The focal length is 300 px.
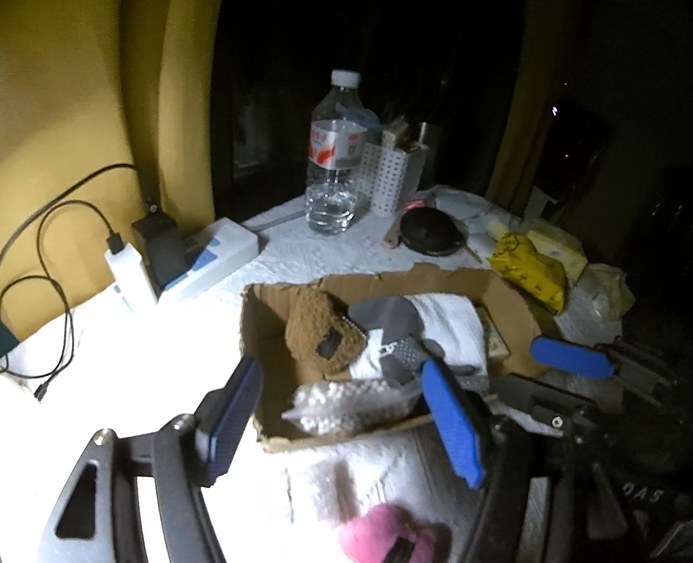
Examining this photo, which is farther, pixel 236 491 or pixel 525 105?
pixel 525 105

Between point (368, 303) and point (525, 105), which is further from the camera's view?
point (525, 105)

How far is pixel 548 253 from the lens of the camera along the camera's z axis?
39.7 centimetres

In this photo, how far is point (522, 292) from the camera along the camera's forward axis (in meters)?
0.388

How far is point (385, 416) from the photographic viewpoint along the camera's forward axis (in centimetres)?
17.0

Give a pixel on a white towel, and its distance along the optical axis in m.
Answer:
[452,322], 0.267 m

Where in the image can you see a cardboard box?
(289, 292)

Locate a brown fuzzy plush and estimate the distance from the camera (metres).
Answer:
(324, 338), 0.232 metres

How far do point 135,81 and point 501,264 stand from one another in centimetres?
46.6

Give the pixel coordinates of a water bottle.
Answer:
(337, 169)

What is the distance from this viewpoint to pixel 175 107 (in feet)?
0.641

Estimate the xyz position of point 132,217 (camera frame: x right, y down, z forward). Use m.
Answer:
(-0.210, -0.065, 0.233)

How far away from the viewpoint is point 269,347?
0.260 metres

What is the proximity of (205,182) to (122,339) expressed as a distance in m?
0.195

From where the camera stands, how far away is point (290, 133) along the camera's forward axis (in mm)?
524

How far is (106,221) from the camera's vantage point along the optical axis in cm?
18.8

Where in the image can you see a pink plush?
(392, 546)

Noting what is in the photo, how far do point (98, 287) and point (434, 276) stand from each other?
36.8cm

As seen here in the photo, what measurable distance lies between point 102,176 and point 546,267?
20.93 inches

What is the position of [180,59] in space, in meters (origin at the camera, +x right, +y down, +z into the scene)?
(-0.132, -0.181, 0.161)

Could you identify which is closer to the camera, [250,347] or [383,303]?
[250,347]

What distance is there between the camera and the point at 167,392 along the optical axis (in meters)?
0.211
